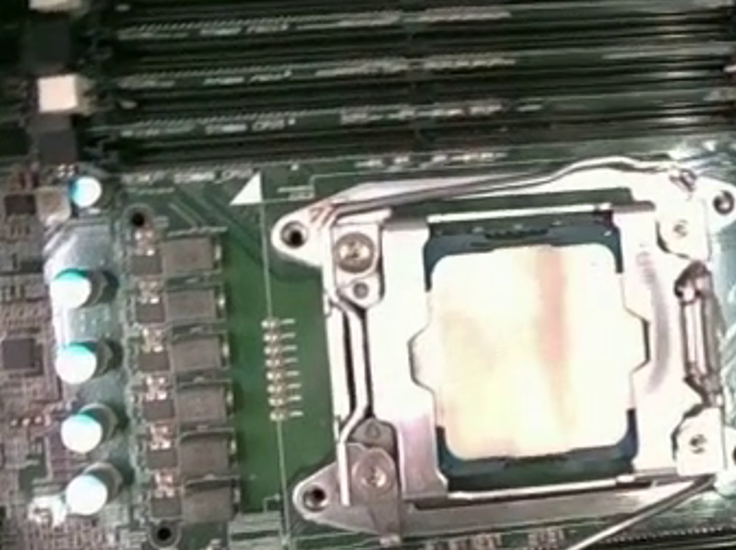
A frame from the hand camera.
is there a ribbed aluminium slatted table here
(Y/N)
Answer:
N
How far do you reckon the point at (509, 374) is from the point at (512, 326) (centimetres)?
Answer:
From the point at (509, 374) to the point at (512, 326) it is 1.0 centimeters.
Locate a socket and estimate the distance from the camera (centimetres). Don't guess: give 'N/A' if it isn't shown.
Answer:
(359, 387), 18.1 centimeters
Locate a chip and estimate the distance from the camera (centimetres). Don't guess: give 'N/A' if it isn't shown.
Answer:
(529, 354), 17.8 centimeters
